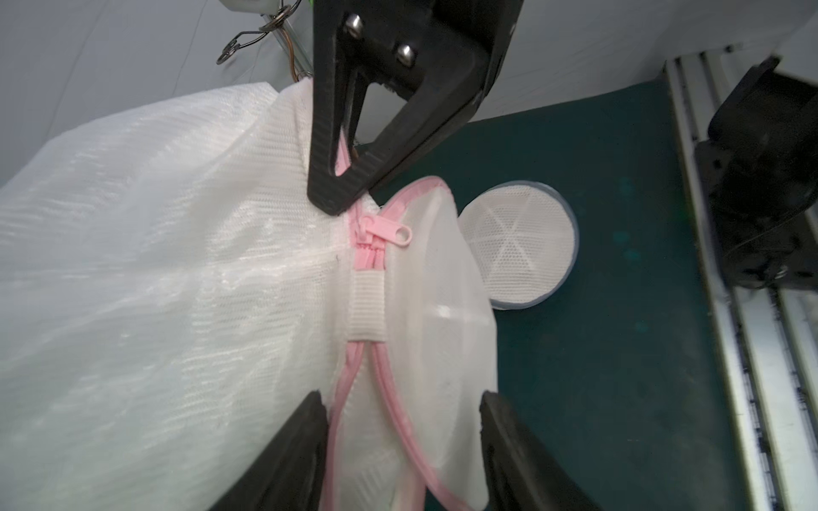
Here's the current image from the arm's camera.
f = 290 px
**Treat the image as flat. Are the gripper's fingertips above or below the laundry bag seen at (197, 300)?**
below

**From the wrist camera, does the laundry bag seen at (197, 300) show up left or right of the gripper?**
left

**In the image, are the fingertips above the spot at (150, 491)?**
yes

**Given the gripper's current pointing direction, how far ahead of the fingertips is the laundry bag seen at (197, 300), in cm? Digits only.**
2.0

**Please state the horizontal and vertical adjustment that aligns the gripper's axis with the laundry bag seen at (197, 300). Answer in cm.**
left 7.3; up 2.6

